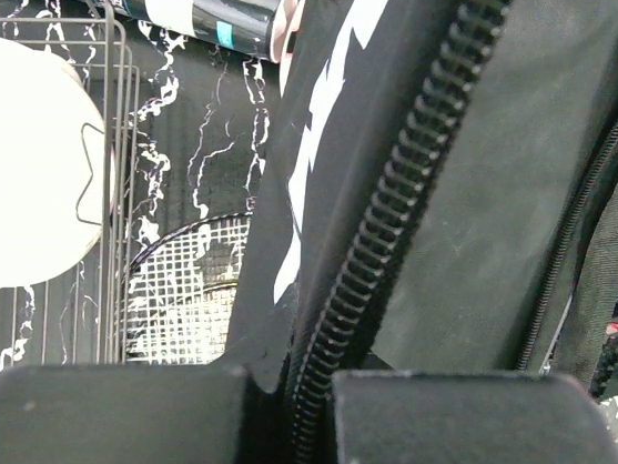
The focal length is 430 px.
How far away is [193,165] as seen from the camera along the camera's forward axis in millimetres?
430

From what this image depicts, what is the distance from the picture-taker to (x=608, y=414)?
40.6 centimetres

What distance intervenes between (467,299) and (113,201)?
32.5cm

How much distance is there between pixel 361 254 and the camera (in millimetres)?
63

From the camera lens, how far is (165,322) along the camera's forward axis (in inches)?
16.53

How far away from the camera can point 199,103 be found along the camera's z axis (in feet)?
1.42

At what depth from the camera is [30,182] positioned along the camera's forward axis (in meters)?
0.33

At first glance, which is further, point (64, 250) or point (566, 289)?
point (64, 250)

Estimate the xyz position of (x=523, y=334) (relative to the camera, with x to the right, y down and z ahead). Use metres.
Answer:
(0.107, 0.051, 0.213)

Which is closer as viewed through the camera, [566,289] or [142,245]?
[566,289]

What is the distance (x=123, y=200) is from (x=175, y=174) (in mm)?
55

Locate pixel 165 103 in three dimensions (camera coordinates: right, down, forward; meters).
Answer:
(-0.144, -0.129, 0.434)

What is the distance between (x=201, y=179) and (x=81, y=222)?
119 millimetres

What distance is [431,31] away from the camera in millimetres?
55

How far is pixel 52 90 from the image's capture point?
33.2 centimetres

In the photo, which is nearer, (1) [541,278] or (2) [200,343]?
(1) [541,278]

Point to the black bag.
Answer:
(487, 189)

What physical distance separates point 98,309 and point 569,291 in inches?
15.78
